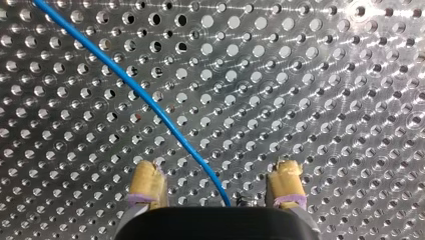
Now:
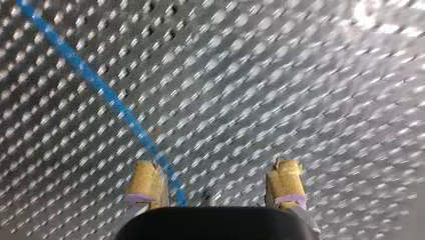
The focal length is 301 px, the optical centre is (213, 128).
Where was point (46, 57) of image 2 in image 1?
[42, 61]
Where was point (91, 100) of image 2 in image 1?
[98, 106]
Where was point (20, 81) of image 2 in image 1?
[15, 92]
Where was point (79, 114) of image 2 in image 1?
[85, 124]
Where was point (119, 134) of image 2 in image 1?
[133, 142]
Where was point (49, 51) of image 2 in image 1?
[45, 53]
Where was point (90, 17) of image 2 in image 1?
[89, 8]
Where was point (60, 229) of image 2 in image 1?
out of view
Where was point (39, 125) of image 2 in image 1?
[41, 141]
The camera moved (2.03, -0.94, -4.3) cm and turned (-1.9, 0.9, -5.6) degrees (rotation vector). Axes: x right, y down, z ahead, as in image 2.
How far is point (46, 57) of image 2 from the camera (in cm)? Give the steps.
Same point in image 1: (42, 61)
Lens distortion: small
Without the rotation = (42, 61) rotated by (1.9, -0.9, 5.6) degrees = (42, 33)
Parallax in y = 33 − 57 = -24 px
Pixels from centre = 33 − 128 = -95 px
Depth = (focal length × move down − pixels from centre × move ahead) / parallax = (301 × (-0.94) − (-95) × (-4.3)) / (-24) = (-282.94 − 408.5) / (-24) = -691.44 / (-24) = 28.8 cm
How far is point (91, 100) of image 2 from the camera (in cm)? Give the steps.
Same point in image 1: (98, 106)
Lens distortion: small
Without the rotation = (98, 106) rotated by (1.9, -0.9, 5.6) degrees = (95, 84)
Parallax in y = 84 − 100 = -16 px
Pixels from centre = 84 − 128 = -44 px
Depth = (focal length × move down − pixels from centre × move ahead) / parallax = (301 × (-0.94) − (-44) × (-4.3)) / (-16) = (-282.94 − 189.2) / (-16) = -472.14 / (-16) = 29.5 cm
